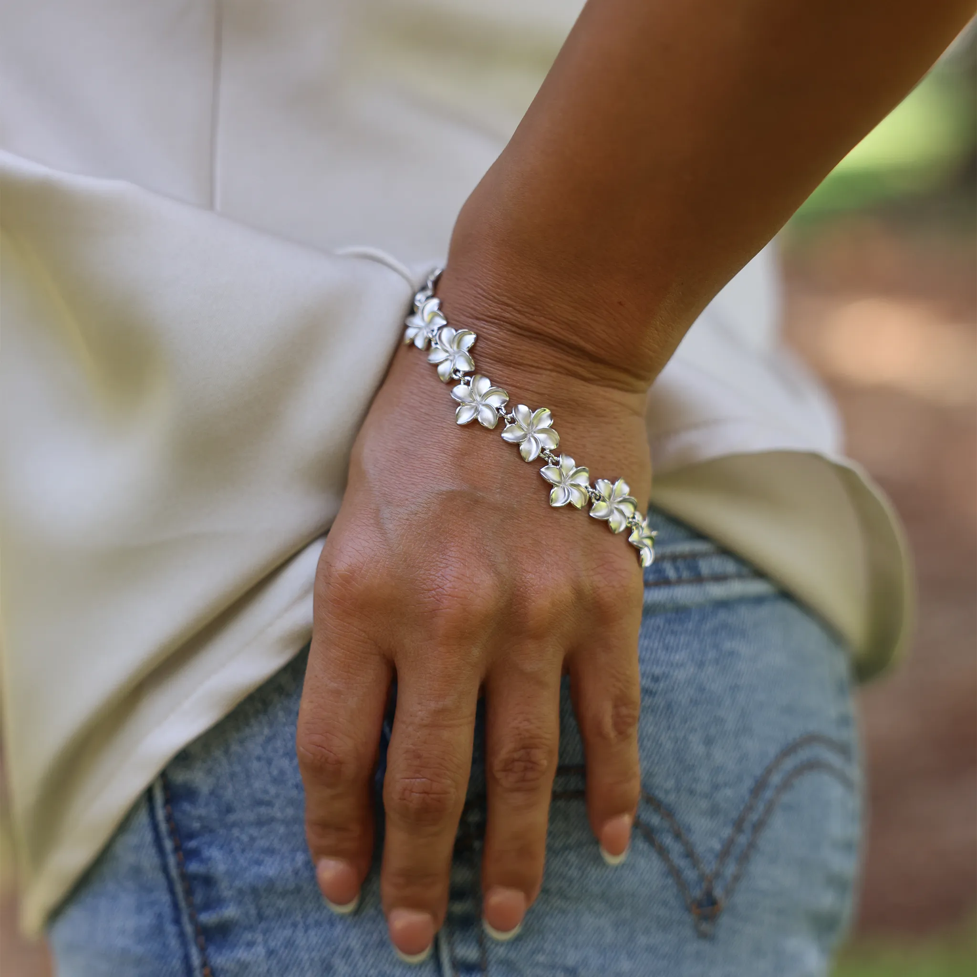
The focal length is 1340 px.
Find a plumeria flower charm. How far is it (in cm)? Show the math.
Location: (532, 432)
Opposite edges: (515, 410), (551, 451)
Size in pixels = sqrt((551 - 515)**2 + (451 - 410)**2) = 55 px
Actual size ~ 1.4 cm
Depth = focal length * actual size / size in pixels = 1340 * 1.4 / 55 = 34.1 cm
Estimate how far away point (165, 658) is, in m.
0.371
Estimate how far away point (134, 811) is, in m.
0.370
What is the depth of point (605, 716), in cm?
35.4
